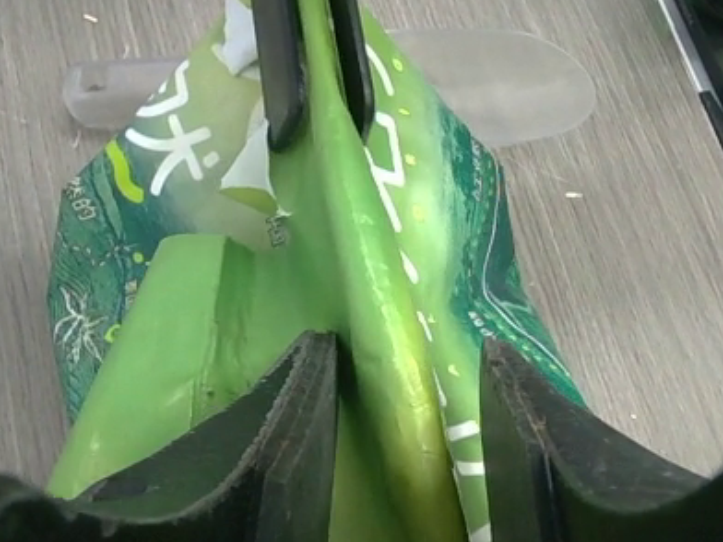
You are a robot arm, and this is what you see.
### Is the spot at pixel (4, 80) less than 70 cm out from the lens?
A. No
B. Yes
B

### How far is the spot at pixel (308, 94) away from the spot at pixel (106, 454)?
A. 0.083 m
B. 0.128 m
A

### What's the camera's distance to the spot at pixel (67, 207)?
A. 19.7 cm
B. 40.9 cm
A

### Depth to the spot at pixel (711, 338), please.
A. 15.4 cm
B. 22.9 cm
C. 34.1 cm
C

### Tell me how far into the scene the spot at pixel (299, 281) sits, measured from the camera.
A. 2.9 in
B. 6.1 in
B

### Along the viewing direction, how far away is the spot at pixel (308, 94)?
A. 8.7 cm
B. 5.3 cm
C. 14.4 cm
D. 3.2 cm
C

